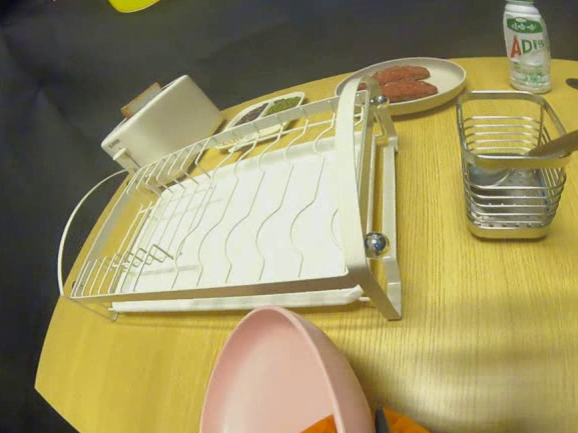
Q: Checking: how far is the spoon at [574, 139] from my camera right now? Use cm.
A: 10.8 centimetres
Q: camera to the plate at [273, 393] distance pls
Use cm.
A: 18.7 centimetres
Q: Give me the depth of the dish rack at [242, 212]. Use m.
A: 0.393 metres
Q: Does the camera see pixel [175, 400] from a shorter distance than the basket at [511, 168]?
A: no
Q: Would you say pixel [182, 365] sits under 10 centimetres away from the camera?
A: no
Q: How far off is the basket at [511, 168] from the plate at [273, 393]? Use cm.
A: 22.6 centimetres
